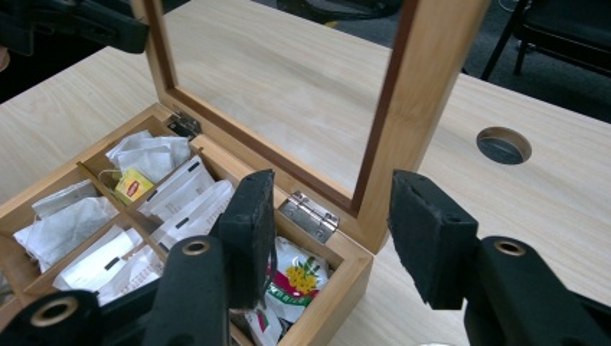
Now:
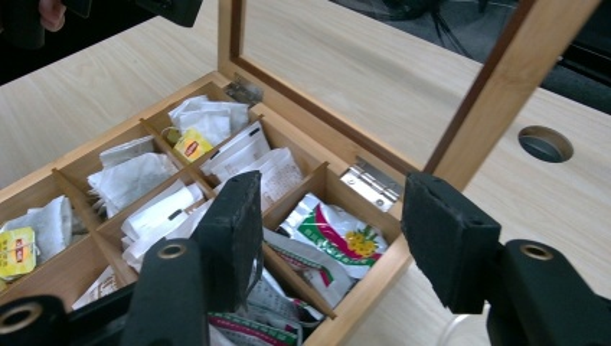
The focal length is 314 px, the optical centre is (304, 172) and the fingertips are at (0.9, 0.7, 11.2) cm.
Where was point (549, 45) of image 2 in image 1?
[433, 81]
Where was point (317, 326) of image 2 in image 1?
out of view
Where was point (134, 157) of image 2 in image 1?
[72, 204]
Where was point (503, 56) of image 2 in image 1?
[394, 93]
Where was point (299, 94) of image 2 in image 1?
[232, 125]
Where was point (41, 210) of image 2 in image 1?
out of view
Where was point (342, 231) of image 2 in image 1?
[282, 267]
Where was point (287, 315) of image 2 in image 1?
out of view
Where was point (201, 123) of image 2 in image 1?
[140, 161]
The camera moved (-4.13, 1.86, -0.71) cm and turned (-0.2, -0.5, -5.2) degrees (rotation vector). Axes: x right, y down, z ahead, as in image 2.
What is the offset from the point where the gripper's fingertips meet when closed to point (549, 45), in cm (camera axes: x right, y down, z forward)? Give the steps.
Match in image 1: (433, 81)
Lens distortion: small
Without the rotation = (433, 81) rotated by (0.2, 0.5, 5.2) degrees = (444, 92)
Shift in x = 444 - 549 = -105 px
Pixels from centre = 444 - 304 = 140 px
Depth = (focal length * move right - pixels from centre * move ahead) / shift = (314 * (-4.13) - 140 * (-0.71)) / (-105) = (-1296.82 - (-99.4)) / (-105) = -1197.42 / (-105) = 11.4 cm
Right of the camera = (x - centre x) * depth / focal length = (549 - 304) * 11.4 / 314 = 8.9 cm
Down from the camera = (y - centre y) * depth / focal length = (45 - 172) * 11.4 / 314 = -4.6 cm
From the fingertips = (right, down, depth) - fingertips = (8.9, -4.6, 11.4) - (0.9, 0.7, 11.2) = (8.0, -5.3, 0.2) cm
Is that point where the fingertips would close? no
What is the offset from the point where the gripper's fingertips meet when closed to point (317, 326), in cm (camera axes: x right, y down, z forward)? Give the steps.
Match in image 1: out of view, so can't triangulate
Depth by eye ≈ 15.7 cm
Right of the camera = (x - centre x) * depth / focal length = (317 - 304) * 15.7 / 314 = 0.7 cm
Down from the camera = (y - centre y) * depth / focal length = (326 - 172) * 15.7 / 314 = 7.7 cm
From the fingertips = (right, down, depth) - fingertips = (0.7, 7.7, 15.7) - (0.9, 0.7, 11.2) = (-0.2, 7.0, 4.5) cm
Is that point where the fingertips would close? no
